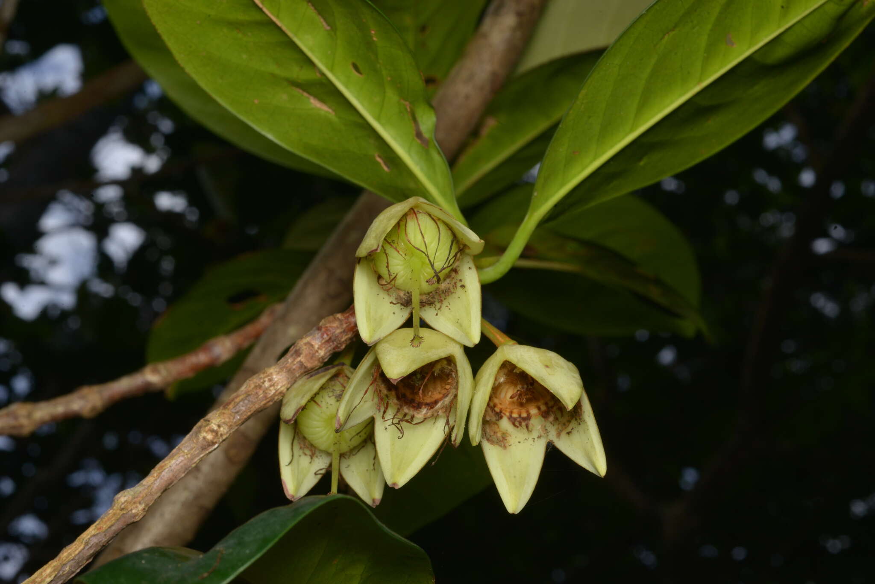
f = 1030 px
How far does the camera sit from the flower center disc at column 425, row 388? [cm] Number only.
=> 15.1
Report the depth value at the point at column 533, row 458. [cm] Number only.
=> 15.0
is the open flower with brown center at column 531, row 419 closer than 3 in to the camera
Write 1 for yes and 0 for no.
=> 0
